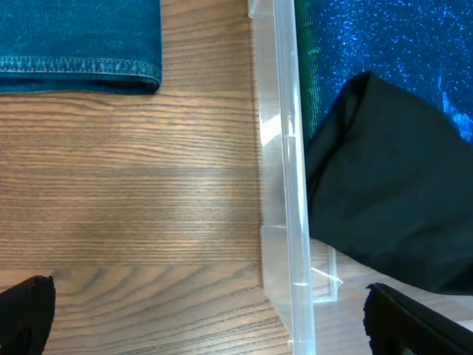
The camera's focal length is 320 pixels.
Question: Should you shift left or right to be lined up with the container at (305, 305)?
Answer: right

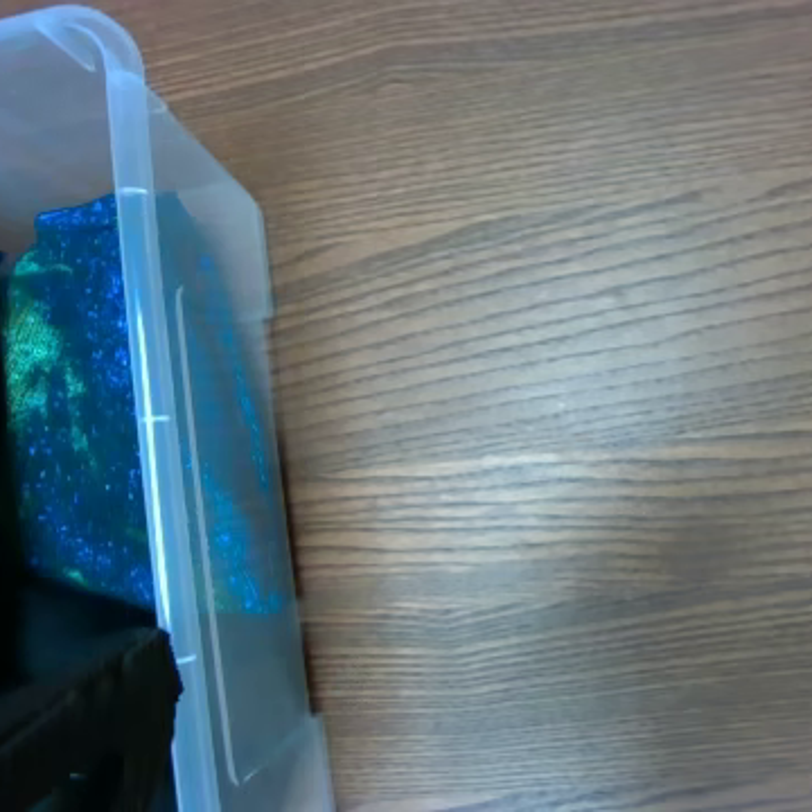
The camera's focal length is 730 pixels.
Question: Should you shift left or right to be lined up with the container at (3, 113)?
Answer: left

